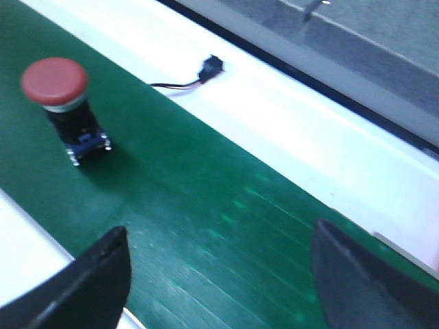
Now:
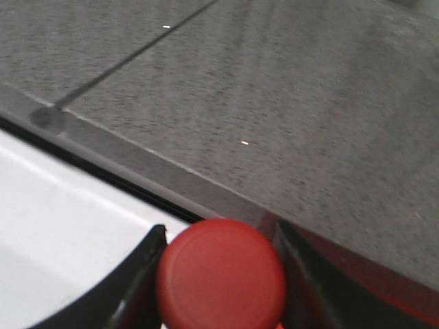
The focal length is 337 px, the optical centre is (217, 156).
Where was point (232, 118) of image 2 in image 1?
out of view
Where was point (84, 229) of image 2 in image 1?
[305, 127]
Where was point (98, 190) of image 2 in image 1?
[310, 98]
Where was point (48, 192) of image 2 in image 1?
[270, 95]
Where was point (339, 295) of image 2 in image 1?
on the gripper
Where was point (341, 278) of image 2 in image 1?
on the gripper
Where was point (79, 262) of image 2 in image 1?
[307, 152]
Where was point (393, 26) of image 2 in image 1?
out of view
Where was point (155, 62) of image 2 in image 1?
out of view
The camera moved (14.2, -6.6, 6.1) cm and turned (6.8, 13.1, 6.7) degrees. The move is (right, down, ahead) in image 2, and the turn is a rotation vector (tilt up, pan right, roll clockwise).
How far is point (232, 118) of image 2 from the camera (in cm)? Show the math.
Same point in image 1: out of view, so can't triangulate
Depth by eye ≈ 35.3 cm
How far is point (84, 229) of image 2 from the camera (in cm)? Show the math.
Same point in image 1: (305, 127)
Lens distortion: small
Without the rotation = (305, 127) rotated by (-6.8, -13.1, -6.7) degrees = (224, 162)
Disparity in x = 224 - 84 = 140 px
Pixels from centre = 224 - 217 = 7 px
Depth = (focal length × move right - pixels from centre × move ahead) / disparity = (337 × 14.2 - 7 × 6.1) / 140 = (4785.4 - 42.7) / 140 = 4742.7 / 140 = 33.9 cm
